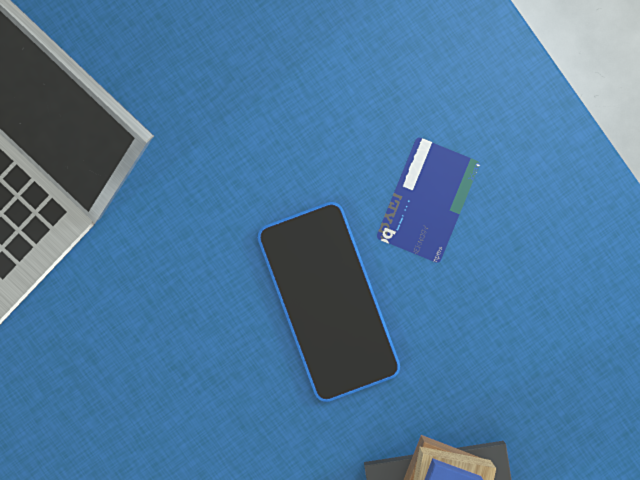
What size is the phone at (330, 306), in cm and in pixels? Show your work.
True size ≈ 14.5 cm
Edges: (296, 214), (361, 389)
Apparent size = √((361 − 296)² + (389 − 214)²) = 187 px
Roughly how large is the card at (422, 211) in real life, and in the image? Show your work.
True size ≈ 8.5 cm
Edges: (407, 250), (448, 149)
Apparent size = √((448 − 407)² + (250 − 149)²) = 109 px
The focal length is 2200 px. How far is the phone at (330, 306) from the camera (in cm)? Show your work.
Distance from the camera = focal length × true size ÷ apparent size = 2200 × 14.5 ÷ 187 = 170.6 cm
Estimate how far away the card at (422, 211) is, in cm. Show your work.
Distance from the camera = focal length × true size ÷ apparent size = 2200 × 8.5 ÷ 109 = 171.6 cm
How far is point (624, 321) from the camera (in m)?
1.72
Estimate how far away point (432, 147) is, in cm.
172.1
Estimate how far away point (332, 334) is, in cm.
171.5
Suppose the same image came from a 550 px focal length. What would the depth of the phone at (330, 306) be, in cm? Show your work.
Distance from the camera = focal length × true size ÷ apparent size = 550 × 14.5 ÷ 187 = 42.6 cm
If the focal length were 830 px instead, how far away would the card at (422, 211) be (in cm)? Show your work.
Distance from the camera = focal length × true size ÷ apparent size = 830 × 8.5 ÷ 109 = 64.7 cm
